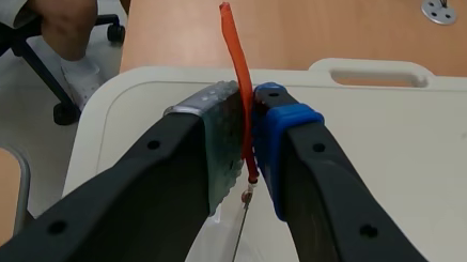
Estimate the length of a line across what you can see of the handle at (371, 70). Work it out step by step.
Real span ≈ 12.7 cm
Opposite edges: (311, 65), (434, 76)
Span in the image = √((434 − 311)² + (76 − 65)²) = 123 px
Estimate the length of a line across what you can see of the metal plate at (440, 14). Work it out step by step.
Real span ≈ 7.2 cm
Opposite edges: (422, 3), (454, 20)
Span in the image = √((454 − 422)² + (20 − 3)²) = 36 px
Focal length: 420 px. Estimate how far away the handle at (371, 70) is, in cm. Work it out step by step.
Depth = focal length × real span / span in the image = 420 × 12.7 / 123 = 43.4 cm
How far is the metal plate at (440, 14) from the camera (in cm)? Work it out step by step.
Depth = focal length × real span / span in the image = 420 × 7.2 / 36 = 84.0 cm
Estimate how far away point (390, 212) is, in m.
0.34
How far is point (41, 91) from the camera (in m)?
1.38
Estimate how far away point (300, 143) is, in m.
0.09
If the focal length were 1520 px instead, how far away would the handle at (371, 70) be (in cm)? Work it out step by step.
Depth = focal length × real span / span in the image = 1520 × 12.7 / 123 = 156.9 cm
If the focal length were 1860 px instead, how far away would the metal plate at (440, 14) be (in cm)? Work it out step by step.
Depth = focal length × real span / span in the image = 1860 × 7.2 / 36 = 372.0 cm
